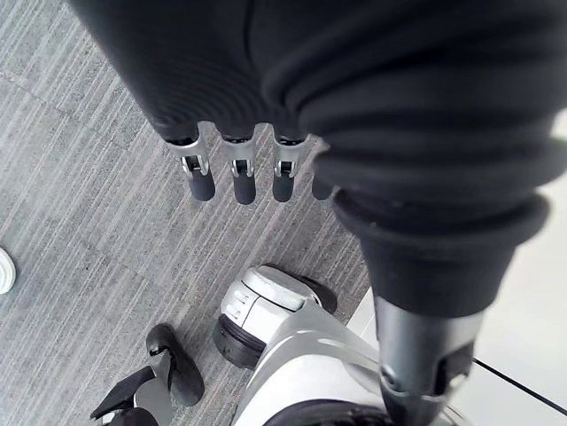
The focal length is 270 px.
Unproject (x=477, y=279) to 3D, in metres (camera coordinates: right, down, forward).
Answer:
(0.049, 0.015, 0.070)

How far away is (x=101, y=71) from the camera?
0.580m

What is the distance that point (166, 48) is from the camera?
0.065 meters

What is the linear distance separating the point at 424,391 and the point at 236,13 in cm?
11.0

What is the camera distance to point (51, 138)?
0.584 m

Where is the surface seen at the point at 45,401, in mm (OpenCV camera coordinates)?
(-573, 419, 612)

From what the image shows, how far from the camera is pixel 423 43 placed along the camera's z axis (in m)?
0.046

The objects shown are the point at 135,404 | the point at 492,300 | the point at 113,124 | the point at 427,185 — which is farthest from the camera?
the point at 113,124

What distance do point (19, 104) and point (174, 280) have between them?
510 millimetres

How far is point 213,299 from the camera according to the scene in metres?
0.617

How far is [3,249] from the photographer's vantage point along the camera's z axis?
23.55 inches

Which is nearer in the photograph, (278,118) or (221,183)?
(278,118)

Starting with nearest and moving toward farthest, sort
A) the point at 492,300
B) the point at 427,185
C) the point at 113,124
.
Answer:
the point at 427,185 → the point at 492,300 → the point at 113,124

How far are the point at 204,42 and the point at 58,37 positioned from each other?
31.04 inches

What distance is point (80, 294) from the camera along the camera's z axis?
0.608 meters

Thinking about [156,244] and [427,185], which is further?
[156,244]

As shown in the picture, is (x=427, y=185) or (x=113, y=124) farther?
(x=113, y=124)

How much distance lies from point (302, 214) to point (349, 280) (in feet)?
0.617

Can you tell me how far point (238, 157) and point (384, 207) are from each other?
142 mm

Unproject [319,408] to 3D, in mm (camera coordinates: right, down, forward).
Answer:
(11, 73, 105)

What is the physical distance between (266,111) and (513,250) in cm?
8.4

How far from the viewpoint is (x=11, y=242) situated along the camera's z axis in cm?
59.8

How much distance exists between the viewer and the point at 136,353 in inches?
24.27
